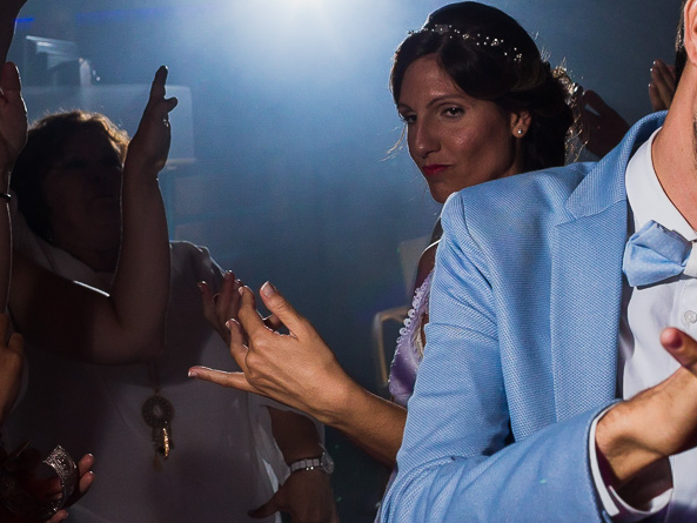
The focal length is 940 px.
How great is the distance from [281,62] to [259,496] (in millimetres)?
4096

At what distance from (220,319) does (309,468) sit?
73cm

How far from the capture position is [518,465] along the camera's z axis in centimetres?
74

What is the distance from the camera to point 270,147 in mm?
6055

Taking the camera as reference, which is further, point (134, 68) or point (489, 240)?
point (134, 68)

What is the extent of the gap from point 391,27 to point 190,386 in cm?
410

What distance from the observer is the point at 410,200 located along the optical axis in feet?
20.2

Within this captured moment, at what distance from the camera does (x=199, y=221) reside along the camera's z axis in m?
5.89

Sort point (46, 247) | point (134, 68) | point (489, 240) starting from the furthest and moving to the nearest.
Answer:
point (134, 68)
point (46, 247)
point (489, 240)

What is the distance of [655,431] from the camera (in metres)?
0.65

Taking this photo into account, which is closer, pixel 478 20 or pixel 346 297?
pixel 478 20

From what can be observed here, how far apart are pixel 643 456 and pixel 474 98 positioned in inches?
48.5

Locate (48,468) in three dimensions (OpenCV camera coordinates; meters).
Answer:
(-0.42, 0.30, 1.39)

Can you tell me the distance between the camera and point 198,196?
238 inches

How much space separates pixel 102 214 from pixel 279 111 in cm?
384

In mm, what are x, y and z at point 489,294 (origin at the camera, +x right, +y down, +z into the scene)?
(141, 33, 933)

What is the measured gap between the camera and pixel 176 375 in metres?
2.23

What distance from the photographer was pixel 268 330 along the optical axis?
1.22m

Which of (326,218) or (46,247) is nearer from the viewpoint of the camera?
(46,247)

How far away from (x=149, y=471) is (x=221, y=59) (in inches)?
160

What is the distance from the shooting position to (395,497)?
883 mm

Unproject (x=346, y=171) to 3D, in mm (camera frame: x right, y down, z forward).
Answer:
(-7, -577, 6116)

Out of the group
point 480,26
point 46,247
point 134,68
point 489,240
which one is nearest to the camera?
point 489,240
